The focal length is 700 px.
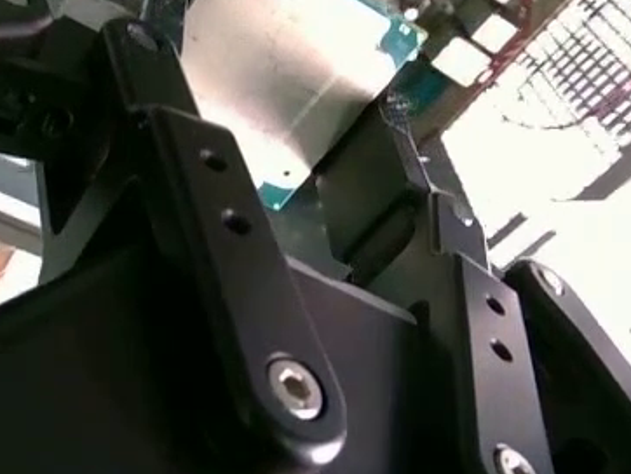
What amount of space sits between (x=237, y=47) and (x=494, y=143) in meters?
0.306

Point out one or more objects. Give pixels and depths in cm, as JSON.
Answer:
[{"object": "cpu", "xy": [291, 56], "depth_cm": 14.9}]

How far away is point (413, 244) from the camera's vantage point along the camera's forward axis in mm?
129

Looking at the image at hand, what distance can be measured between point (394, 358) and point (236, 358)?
0.035m

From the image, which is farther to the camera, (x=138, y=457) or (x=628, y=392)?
(x=628, y=392)

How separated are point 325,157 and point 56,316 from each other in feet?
0.361

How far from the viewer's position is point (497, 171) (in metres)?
0.442

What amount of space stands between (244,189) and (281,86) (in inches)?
2.67

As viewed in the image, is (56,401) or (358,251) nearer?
(56,401)

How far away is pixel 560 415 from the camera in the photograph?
121 mm

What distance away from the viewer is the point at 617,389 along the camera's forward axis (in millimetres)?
116

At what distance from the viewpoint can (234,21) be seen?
0.141 m

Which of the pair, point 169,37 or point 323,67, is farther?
point 323,67

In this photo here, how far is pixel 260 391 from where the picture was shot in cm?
6.7

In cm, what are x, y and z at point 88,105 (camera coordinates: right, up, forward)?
(-3.7, 2.1, 10.8)

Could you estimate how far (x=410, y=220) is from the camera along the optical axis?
0.139 m

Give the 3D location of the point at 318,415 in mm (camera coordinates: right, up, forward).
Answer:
(0, -18, 70)

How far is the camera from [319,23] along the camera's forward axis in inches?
5.79
